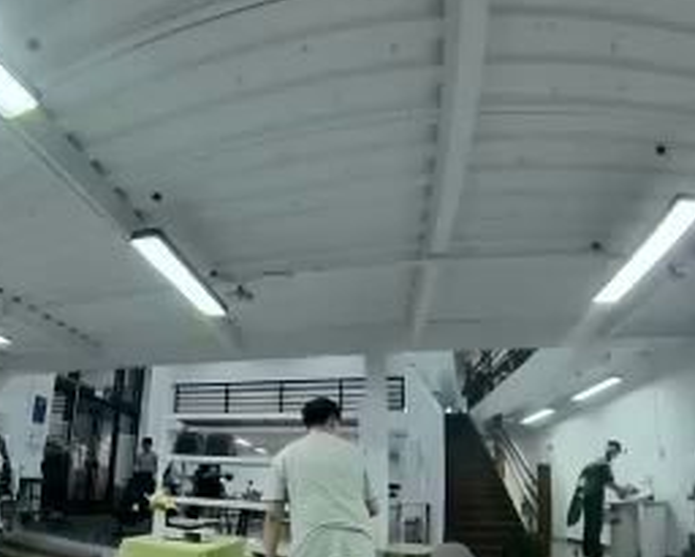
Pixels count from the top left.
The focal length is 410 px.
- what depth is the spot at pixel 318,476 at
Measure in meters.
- 1.704 m
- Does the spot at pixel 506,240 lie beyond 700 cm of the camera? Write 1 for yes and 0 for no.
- 0
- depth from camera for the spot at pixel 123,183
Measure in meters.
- 2.212 m
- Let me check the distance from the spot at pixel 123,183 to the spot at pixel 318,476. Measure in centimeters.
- 195.1 cm
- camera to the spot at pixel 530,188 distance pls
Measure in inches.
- 104.6 in
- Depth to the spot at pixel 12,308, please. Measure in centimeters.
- 315.5 cm
